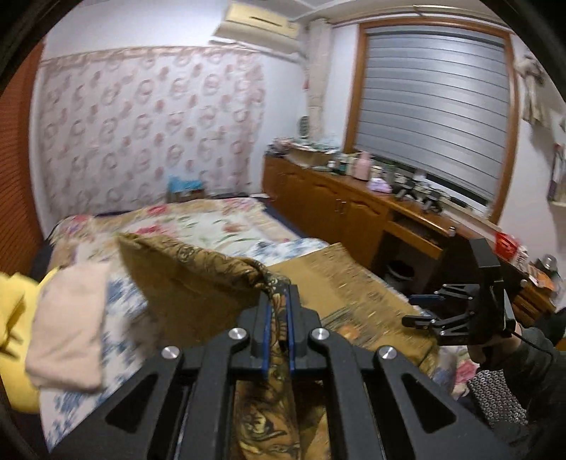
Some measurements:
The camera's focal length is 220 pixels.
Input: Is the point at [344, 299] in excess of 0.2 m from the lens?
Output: yes
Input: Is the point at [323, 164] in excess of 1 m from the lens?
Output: yes
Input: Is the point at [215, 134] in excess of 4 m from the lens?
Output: no
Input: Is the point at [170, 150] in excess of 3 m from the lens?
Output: no
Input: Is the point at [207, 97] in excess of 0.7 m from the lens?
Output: yes
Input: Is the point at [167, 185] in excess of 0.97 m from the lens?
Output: yes
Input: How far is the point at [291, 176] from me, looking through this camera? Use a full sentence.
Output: The range from the camera to the point at [291, 176] is 2.0 m.
